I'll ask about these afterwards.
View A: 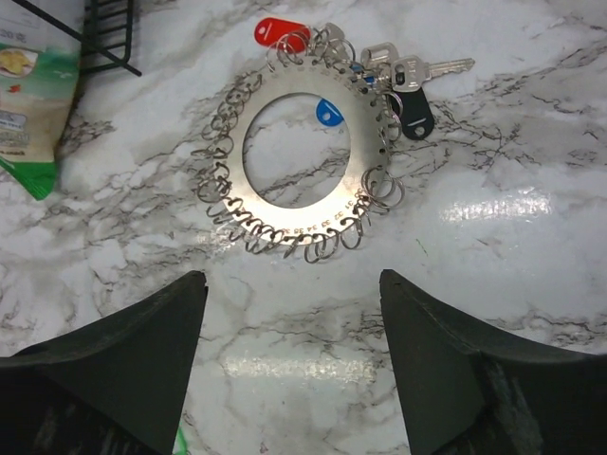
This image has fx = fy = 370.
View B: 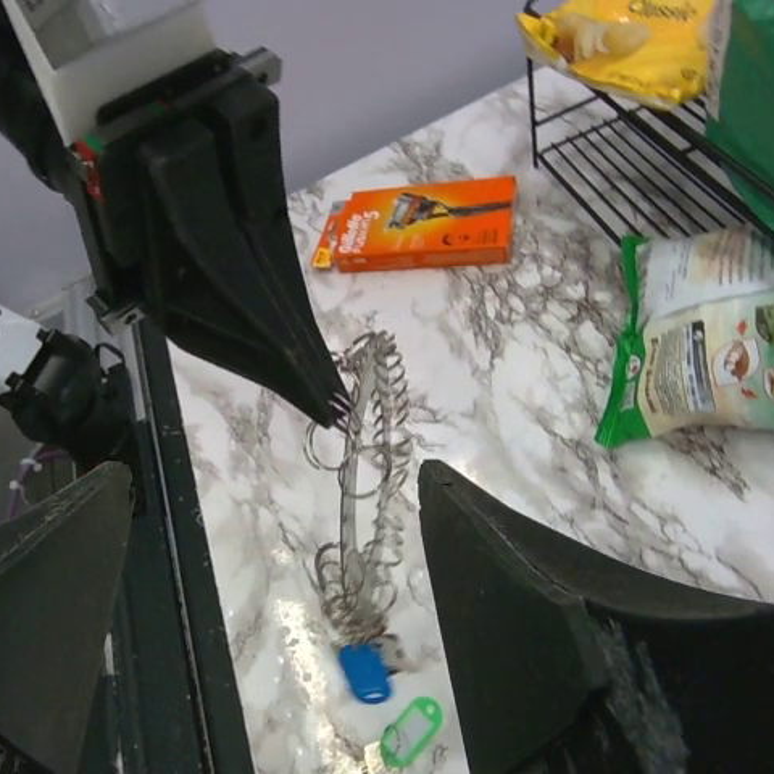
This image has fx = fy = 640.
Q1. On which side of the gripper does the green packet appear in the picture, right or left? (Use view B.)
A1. right

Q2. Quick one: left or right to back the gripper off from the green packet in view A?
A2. right

